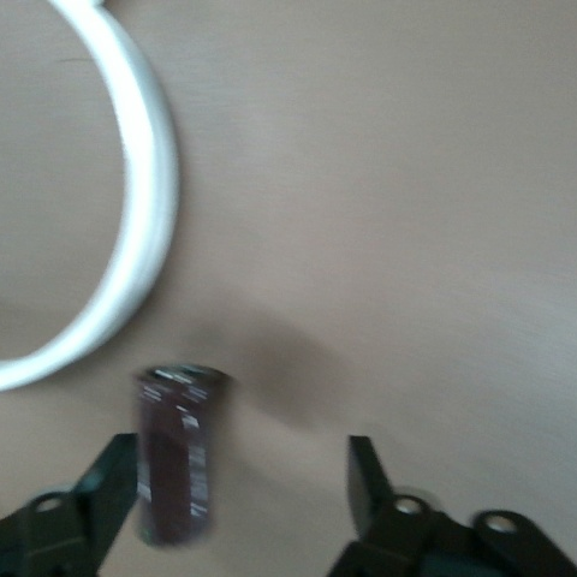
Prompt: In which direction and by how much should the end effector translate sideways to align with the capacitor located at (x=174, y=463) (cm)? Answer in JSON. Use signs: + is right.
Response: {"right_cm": -2.4}

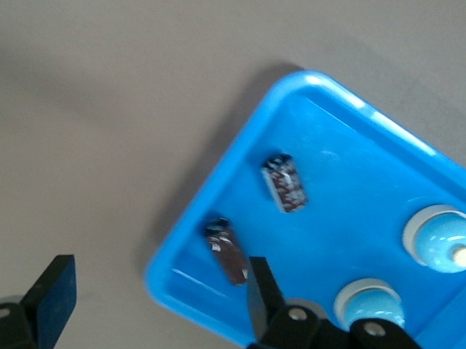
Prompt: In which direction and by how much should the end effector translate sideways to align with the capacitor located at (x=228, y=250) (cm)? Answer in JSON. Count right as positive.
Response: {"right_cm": 5.1}

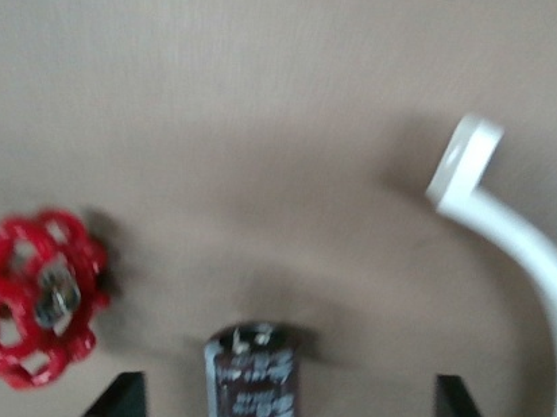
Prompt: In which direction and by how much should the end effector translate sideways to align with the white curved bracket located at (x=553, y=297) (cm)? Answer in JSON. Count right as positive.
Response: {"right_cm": 8.0}

